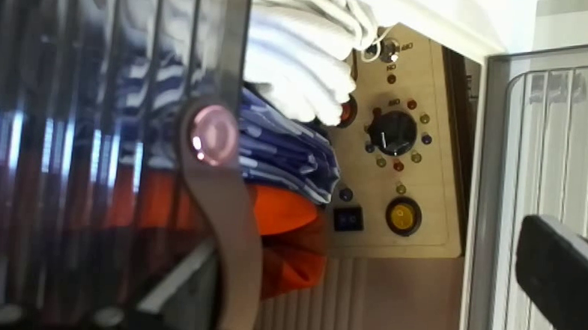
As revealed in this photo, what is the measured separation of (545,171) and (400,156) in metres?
0.083

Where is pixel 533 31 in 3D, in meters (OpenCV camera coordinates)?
(0.124, -0.070, 0.296)

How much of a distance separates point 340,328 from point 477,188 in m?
0.156

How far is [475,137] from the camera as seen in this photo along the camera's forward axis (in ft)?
1.048

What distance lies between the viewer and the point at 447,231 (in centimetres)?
32.2

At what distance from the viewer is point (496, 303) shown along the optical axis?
0.297 m

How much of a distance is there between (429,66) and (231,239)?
8.65 inches

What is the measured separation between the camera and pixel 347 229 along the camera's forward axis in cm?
36.0

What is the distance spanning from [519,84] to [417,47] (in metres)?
0.065

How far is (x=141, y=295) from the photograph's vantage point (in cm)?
11.9

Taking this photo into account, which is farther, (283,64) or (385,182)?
(385,182)

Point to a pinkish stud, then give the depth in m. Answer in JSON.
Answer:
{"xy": [213, 135], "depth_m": 0.149}

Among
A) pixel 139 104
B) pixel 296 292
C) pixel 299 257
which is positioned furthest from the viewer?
pixel 296 292

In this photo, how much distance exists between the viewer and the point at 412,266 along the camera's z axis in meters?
0.350

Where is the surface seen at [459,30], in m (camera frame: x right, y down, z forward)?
(0.077, -0.063, 0.263)

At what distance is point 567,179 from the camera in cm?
27.8

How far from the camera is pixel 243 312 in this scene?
0.484ft

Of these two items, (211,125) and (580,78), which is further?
(580,78)
